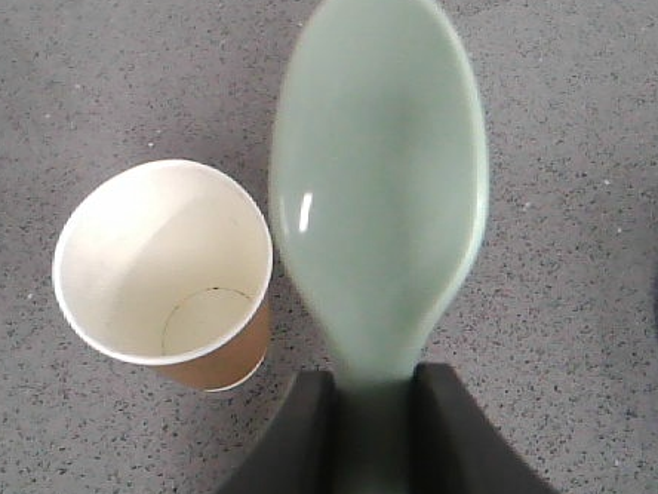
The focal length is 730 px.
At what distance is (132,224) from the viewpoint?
34.4 cm

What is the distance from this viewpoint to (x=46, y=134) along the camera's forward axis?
0.479 m

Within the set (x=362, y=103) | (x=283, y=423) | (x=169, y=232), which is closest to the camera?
(x=283, y=423)

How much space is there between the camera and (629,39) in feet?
1.633

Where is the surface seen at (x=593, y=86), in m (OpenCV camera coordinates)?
(0.179, -0.108, 0.483)

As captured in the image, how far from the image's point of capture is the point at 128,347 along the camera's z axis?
1.146ft

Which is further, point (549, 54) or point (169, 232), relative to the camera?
point (549, 54)

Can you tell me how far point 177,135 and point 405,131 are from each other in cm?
37.4

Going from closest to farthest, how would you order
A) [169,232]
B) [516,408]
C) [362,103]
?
[362,103] < [169,232] < [516,408]

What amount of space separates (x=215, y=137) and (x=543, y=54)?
0.231 meters

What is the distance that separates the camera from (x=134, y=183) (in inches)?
12.68

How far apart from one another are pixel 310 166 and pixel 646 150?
40.0cm

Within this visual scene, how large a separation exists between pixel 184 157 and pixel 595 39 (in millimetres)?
293

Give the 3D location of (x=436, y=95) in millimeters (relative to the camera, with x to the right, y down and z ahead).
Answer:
(18, -26, 123)

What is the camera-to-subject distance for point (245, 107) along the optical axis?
0.483 meters

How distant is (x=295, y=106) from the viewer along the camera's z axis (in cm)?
12.6

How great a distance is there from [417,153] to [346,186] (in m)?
0.013

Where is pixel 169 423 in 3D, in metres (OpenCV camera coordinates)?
(-0.086, 0.096, 0.404)

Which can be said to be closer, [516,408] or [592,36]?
[516,408]

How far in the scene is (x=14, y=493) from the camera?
1.292ft

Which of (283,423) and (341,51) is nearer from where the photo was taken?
(283,423)

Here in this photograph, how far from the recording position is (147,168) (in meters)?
0.318
